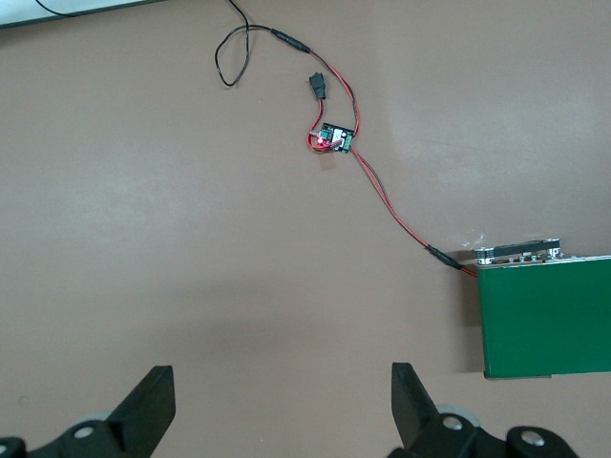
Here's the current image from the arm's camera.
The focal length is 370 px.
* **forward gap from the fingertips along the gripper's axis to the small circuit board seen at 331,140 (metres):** 0.411
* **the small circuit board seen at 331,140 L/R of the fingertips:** right
